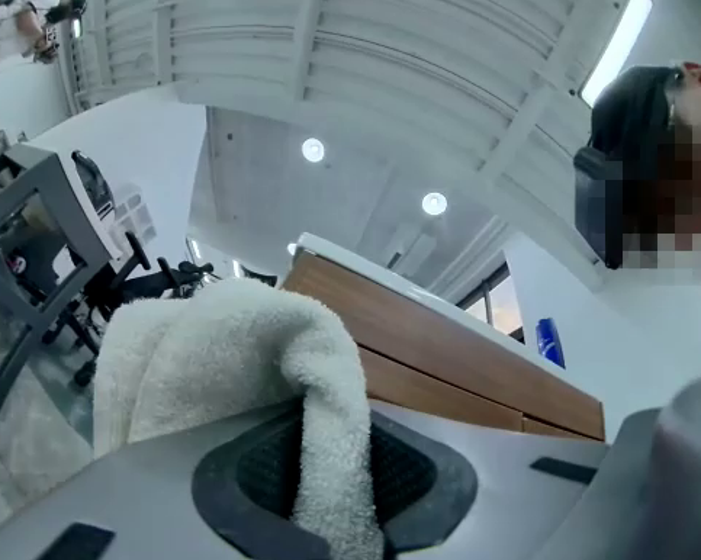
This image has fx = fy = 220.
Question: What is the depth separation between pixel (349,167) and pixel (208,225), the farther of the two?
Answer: 304cm

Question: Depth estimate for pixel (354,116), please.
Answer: 184cm

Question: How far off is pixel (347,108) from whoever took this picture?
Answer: 185cm

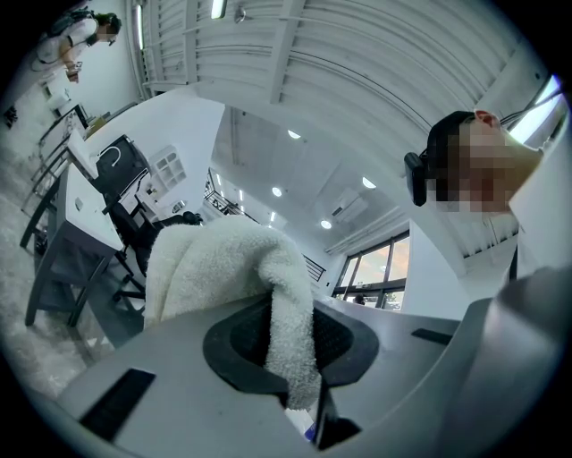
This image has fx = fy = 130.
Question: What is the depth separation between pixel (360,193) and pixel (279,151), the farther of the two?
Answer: 100cm

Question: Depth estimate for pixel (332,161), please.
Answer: 476cm

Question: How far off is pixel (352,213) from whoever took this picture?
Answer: 566cm

